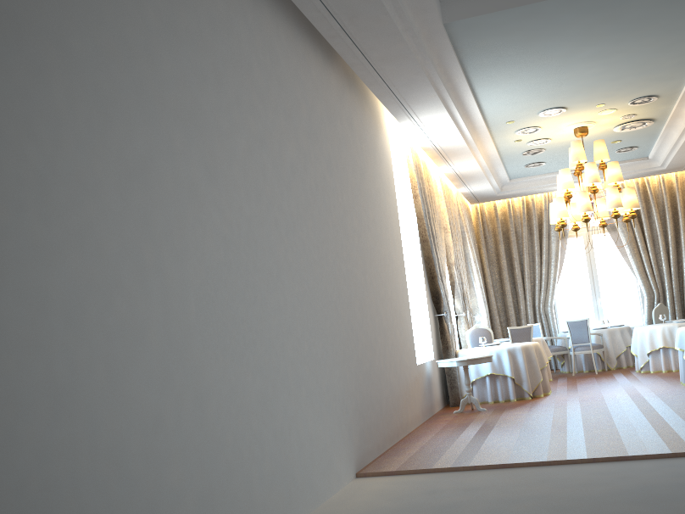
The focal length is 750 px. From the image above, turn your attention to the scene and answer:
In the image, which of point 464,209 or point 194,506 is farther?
point 464,209

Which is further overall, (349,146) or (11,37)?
(349,146)

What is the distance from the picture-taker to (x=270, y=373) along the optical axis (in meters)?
5.28

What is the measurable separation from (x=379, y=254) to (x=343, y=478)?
318 cm

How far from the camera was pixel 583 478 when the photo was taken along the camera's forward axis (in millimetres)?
5723

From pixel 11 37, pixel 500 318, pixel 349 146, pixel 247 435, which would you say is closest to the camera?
pixel 11 37

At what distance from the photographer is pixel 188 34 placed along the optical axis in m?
4.78

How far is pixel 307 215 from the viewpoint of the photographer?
6.56 meters

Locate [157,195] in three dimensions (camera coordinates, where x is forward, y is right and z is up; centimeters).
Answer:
(411, -101, 34)

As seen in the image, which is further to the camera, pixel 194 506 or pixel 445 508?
pixel 445 508

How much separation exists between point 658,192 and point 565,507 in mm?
13620

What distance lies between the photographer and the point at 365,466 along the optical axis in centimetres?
714

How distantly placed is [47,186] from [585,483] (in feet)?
14.2

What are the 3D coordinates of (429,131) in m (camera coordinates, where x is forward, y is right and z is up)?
(10.86, 1.26, 1.82)

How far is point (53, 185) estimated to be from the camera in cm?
327

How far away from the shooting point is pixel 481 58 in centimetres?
890

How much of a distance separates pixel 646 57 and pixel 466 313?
6266 millimetres

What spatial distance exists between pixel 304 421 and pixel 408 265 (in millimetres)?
6208

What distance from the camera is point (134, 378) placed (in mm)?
3645

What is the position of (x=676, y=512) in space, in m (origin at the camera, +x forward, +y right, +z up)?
(4.50, 2.01, -1.54)

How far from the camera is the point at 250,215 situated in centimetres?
533

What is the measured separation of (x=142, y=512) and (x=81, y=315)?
1.00 m

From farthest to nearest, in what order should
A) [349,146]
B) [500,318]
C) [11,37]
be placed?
[500,318] → [349,146] → [11,37]
